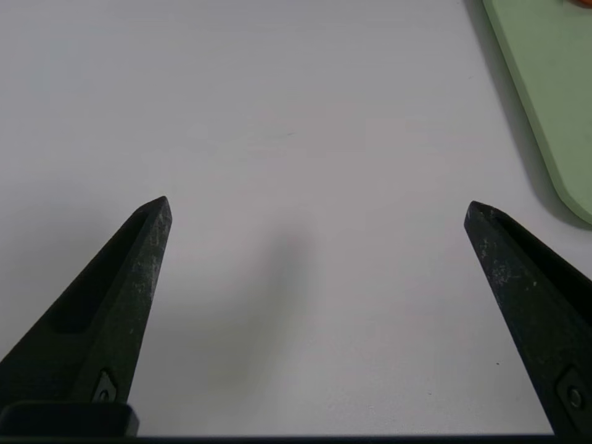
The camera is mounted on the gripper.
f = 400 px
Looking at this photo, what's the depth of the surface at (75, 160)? Approx. 23.4 centimeters.
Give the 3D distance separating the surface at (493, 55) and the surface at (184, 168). Approx. 21.5 centimeters.
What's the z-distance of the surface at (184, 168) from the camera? Approx. 23.4 centimeters.
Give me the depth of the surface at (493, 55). Approx. 26.5 centimeters.
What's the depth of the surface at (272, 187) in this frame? Approx. 23.2 centimeters.
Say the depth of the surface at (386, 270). Approx. 21.9 centimeters.
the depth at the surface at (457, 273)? Approx. 21.9 centimeters.
